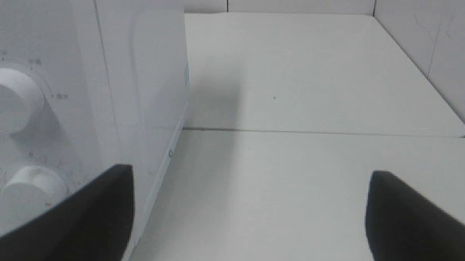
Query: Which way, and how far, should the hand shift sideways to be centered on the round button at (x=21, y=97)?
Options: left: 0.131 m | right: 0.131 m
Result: left: 0.131 m
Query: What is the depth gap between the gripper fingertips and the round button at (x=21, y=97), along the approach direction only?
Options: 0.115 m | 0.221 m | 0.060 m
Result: 0.115 m
